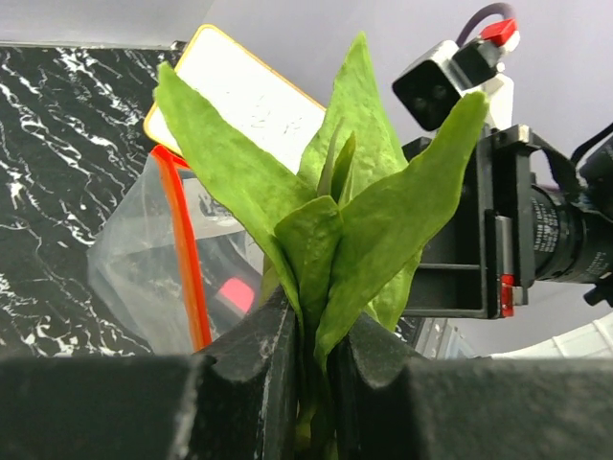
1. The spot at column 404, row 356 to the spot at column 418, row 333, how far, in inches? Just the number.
28.0
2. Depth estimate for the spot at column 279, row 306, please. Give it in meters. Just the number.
0.111
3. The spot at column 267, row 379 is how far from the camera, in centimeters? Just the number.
6.1
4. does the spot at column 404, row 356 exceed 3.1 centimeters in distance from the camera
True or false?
true
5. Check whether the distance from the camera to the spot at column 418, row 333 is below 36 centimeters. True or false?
false
